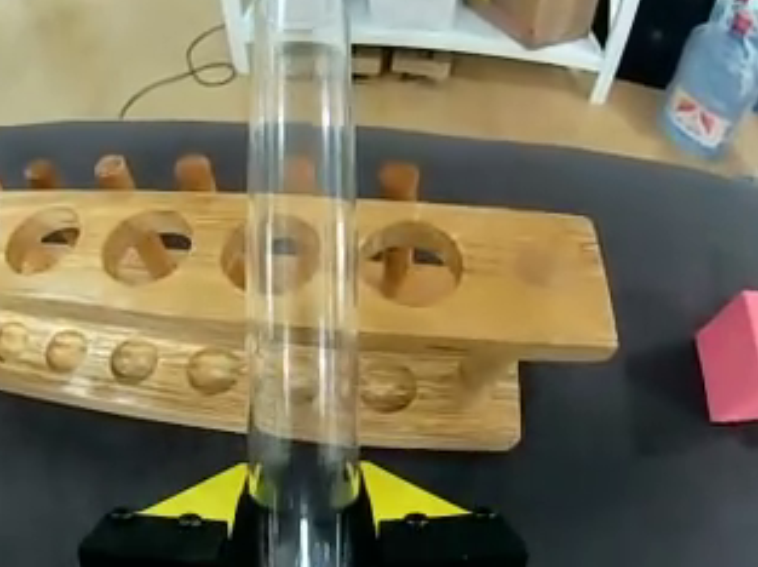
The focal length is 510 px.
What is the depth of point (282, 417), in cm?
8.9
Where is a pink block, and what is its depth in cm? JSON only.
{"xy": [747, 362], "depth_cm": 14.1}
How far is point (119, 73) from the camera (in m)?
1.625
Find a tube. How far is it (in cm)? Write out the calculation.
Pixel: (299, 245)
Edge pixels: (250, 408), (354, 407)
Size in pixels = sqrt((354 - 250)^2 + (408 - 407)^2) = 104 px
True size ≈ 1.9 cm
Distance from the camera = focal length * true size / size in pixels = 510 * 1.9 / 104 = 9.3 cm
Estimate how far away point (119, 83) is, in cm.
159.7
